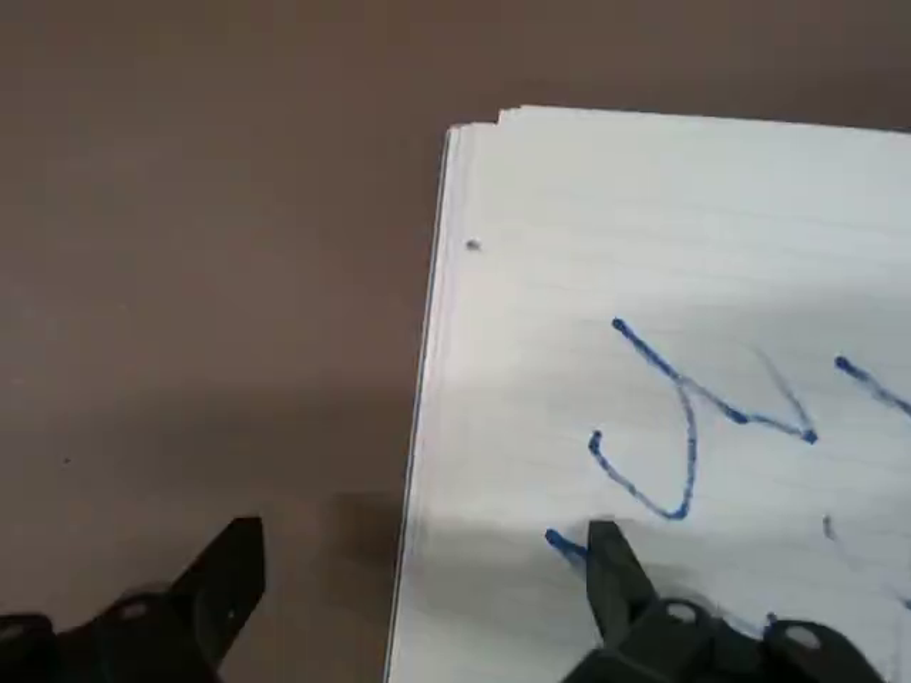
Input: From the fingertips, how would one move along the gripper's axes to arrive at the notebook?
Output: 0.064 m right; 0.056 m up; 0.002 m back.
